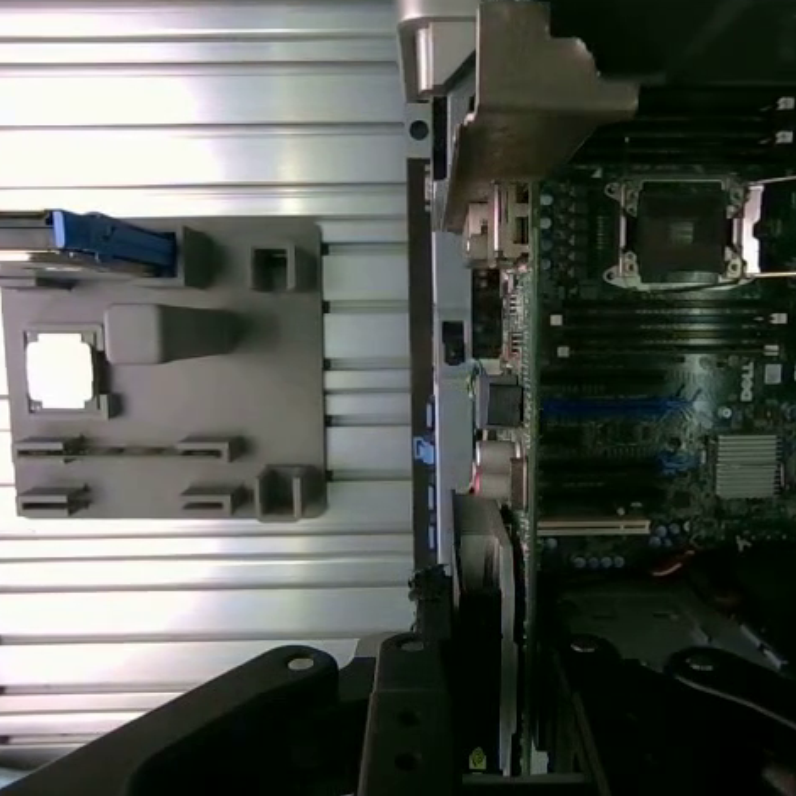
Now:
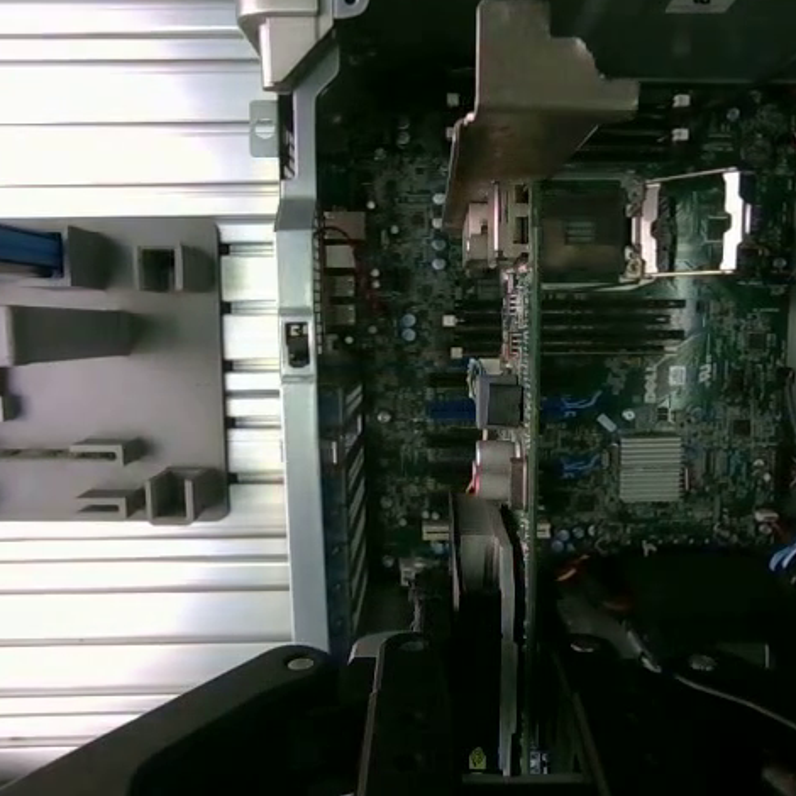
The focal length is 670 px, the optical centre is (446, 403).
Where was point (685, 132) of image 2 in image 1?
[789, 135]
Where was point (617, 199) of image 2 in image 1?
[719, 200]
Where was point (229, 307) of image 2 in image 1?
[328, 306]
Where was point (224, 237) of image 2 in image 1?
[325, 238]
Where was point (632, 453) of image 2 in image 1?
[729, 450]
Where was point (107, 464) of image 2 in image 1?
[212, 462]
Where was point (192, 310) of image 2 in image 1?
[294, 309]
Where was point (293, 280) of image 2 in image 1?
[451, 279]
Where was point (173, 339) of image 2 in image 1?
[275, 338]
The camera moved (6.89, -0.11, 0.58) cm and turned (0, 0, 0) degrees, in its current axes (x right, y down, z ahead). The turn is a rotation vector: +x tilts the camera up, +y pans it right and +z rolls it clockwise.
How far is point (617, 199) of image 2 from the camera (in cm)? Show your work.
Match in image 1: (719, 200)
Lens distortion: small
Without the rotation = (719, 200) rotated by (0, 0, 0) degrees = (719, 200)
Shift in x = 719 - 617 = 102 px
Pixels from centre = 719 - 446 = 273 px
Depth = (focal length * move right - pixels from centre * move ahead) / shift = (670 * 6.89 - 273 * 0.58) / 102 = (4616.3 - 158.34) / 102 = 4457.96 / 102 = 43.7 cm
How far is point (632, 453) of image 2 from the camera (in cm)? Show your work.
Match in image 1: (729, 450)
Lens distortion: small
Without the rotation = (729, 450) rotated by (0, 0, 0) degrees = (729, 450)
Shift in x = 729 - 632 = 97 px
Pixels from centre = 729 - 446 = 283 px
Depth = (focal length * move right - pixels from centre * move ahead) / shift = (670 * 6.89 - 283 * 0.58) / 97 = (4616.3 - 164.14) / 97 = 4452.16 / 97 = 45.9 cm
